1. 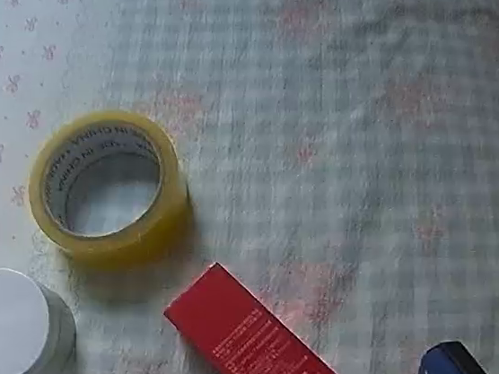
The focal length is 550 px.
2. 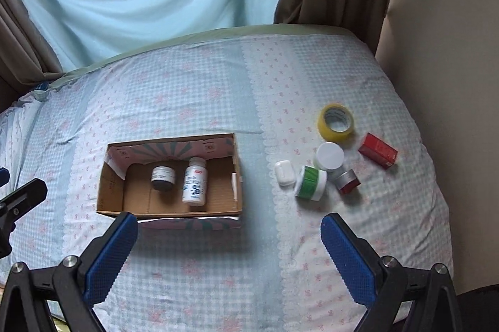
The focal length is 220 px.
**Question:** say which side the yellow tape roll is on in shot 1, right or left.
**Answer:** left

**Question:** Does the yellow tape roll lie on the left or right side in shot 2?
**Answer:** right

